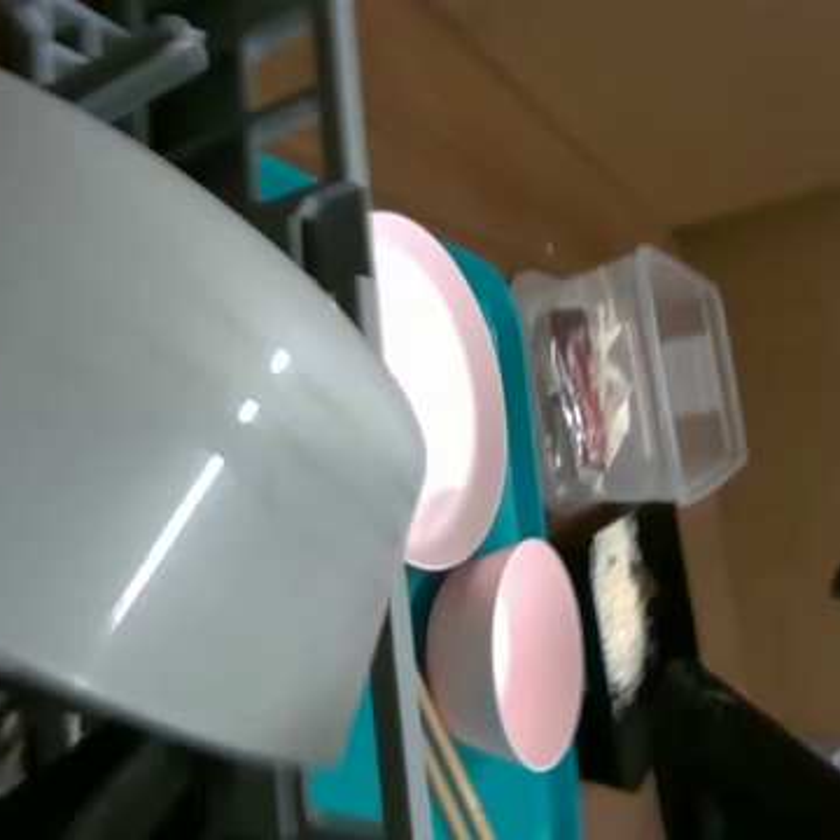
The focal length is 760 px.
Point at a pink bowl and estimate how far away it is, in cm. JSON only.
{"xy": [502, 626], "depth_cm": 38.7}
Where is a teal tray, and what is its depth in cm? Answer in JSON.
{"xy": [533, 801], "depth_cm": 47.7}
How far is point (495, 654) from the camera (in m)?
0.364
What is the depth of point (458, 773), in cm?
39.6
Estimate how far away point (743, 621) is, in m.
1.164
